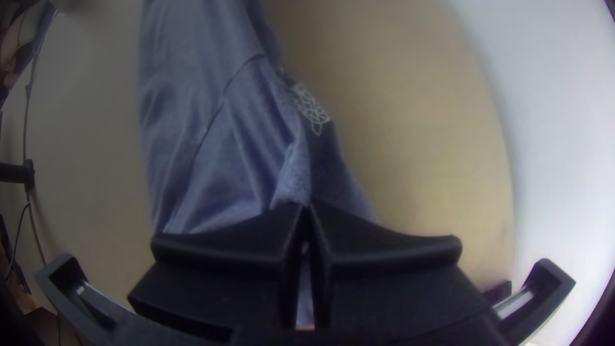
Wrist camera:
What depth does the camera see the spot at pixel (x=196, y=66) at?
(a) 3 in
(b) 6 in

b

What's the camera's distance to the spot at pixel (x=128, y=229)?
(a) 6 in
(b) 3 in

a

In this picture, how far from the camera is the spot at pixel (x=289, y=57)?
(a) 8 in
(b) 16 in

a

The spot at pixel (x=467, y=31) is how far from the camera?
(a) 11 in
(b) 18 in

a

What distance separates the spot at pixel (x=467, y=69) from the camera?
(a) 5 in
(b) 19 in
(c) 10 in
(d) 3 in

c

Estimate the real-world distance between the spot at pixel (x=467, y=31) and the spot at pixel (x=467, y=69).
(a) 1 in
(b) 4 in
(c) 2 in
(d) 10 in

b

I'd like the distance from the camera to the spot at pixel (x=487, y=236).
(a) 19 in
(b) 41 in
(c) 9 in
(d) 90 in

c

